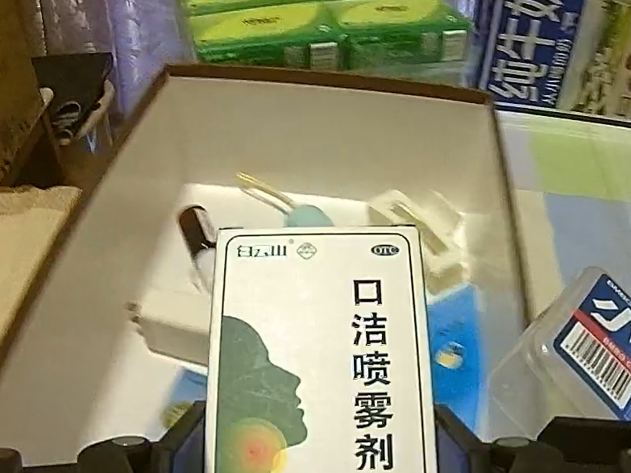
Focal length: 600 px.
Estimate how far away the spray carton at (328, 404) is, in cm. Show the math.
Real span: about 5.3 cm
Endpoints: (207, 404), (433, 404)
Span in pixels = 433 - 207 = 226 px
Distance from the camera = focal length * real span / span in pixels = 600 * 5.3 / 226 = 14.1 cm
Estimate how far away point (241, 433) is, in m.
0.135
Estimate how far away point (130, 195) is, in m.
0.388
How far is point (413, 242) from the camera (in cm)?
15.6
